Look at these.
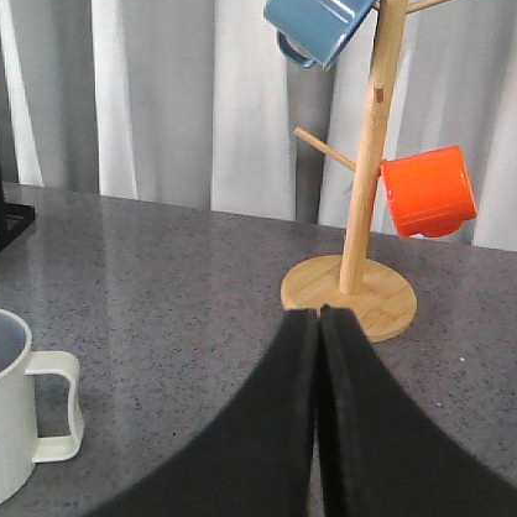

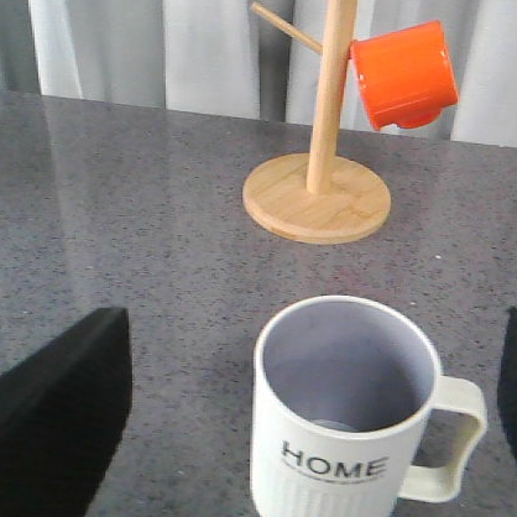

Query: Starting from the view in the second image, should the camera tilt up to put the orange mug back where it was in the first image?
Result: Yes.
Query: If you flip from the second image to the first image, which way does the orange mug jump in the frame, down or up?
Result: Down.
